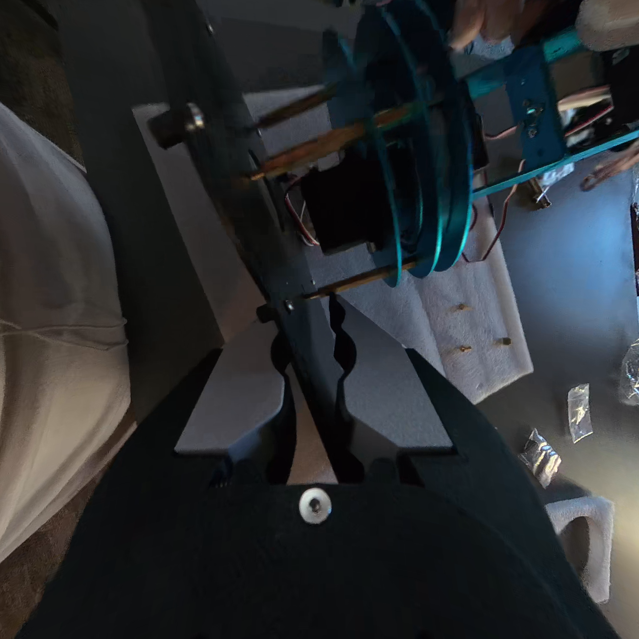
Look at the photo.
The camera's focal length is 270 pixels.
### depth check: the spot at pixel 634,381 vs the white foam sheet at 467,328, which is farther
I think the spot at pixel 634,381.

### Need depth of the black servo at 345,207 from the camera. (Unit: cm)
Close to 12.2 cm.

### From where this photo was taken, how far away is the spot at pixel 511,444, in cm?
Its depth is about 28.9 cm.

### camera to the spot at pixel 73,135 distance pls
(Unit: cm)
Maybe 102.0 cm.

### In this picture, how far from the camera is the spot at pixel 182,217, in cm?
Around 18.9 cm.

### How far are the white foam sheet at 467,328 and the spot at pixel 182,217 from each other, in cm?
26.7 cm

